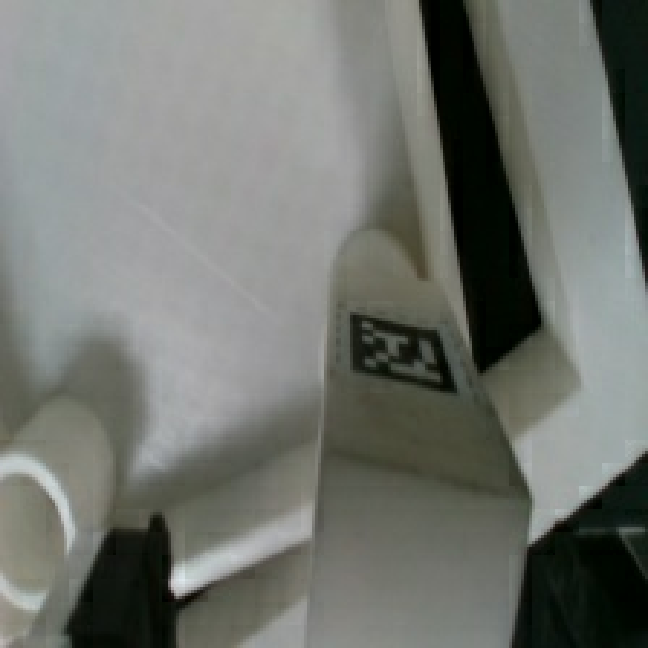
Verify: the round corner socket at (36, 499) has smaller depth from the camera than the leg at (412, 435). Yes or no? Answer: no
Camera-to-pixel (232, 400) range? (Unit: millimetres) No need to be exact. Answer: 159
Distance of pixel (496, 588) from the lens? (Unit: millimetres) No need to be exact. Answer: 70
